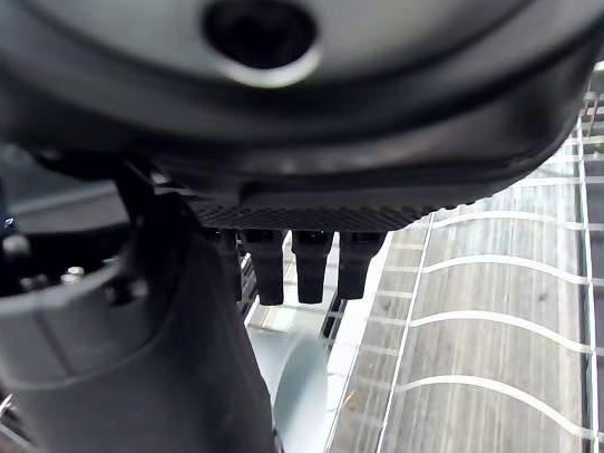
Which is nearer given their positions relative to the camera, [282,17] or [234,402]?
[282,17]

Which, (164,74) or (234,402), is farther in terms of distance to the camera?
(234,402)

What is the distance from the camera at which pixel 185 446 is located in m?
0.06

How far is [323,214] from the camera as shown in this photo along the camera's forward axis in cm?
9.2

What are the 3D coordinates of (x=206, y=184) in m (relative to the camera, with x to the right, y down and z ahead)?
(-0.018, -0.008, 0.065)

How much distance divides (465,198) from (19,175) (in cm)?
7.8

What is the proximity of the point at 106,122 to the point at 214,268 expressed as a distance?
0.03 meters

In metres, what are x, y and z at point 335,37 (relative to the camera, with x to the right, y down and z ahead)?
(0.004, -0.025, 0.046)

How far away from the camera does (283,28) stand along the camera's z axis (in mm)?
46

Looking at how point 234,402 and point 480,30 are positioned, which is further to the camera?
point 234,402

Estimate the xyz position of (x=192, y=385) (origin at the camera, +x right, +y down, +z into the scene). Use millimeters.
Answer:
(-20, 29, 59)

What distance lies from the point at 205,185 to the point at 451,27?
1.82 inches

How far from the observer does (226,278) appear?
7.4 centimetres

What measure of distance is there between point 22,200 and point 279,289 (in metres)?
0.12

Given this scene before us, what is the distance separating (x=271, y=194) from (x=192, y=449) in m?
0.05

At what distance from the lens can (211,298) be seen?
65 millimetres

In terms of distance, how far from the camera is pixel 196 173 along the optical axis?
6.2 cm

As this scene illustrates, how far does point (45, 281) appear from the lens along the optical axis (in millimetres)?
53

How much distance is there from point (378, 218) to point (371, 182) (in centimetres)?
3.0

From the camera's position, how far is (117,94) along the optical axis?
0.05 m

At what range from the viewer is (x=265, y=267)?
14.5cm
